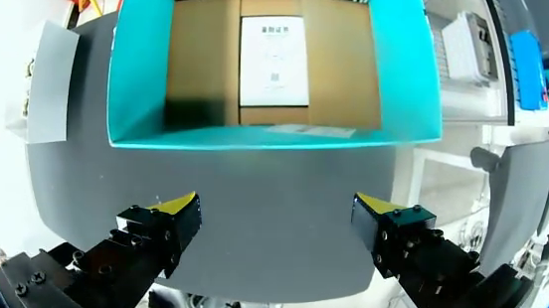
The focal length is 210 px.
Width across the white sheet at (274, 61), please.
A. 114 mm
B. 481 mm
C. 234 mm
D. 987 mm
A. 114 mm

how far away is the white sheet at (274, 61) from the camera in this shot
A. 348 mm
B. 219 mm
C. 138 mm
A. 348 mm

